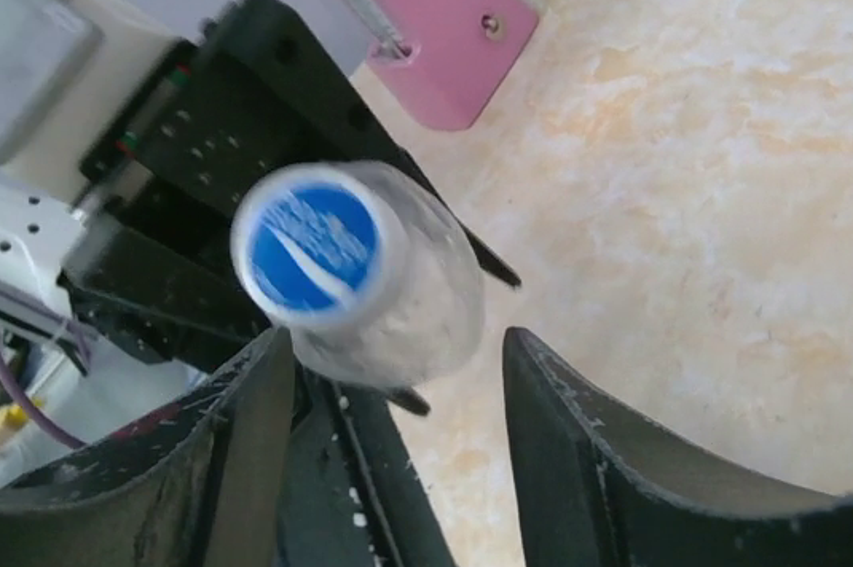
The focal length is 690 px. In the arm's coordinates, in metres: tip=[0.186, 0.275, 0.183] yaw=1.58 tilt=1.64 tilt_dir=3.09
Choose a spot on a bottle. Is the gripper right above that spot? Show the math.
Bottle: pixel (359, 271)
Going straight down, the gripper lands at: (399, 340)
Error right in the picture ≈ 0.015 m, ignoring height (the point only appears left of the landing spot because of the viewpoint)
Error up in the picture ≈ -0.008 m, ignoring height (the point only appears above the landing spot because of the viewpoint)
Picture right, in the arm's axes = (cos(yaw), sin(yaw)) = (cos(1.58), sin(1.58)) = (-0.009, 1.000)
Picture up, in the arm's axes = (-sin(yaw), cos(yaw)) = (-1.000, -0.009)
Move = error right × picture right + error up × picture up = 0.015 × (-0.009, 1.000) + (-0.008) × (-1.000, -0.009) = (0.008, 0.015) m
New position = tip + move = (0.186, 0.275) + (0.008, 0.015) = (0.194, 0.290) m
Length of the move = √(0.008² + 0.015²) = 0.017 m
Lined up (within 0.02 m)? 0.017 < 0.02, so yes
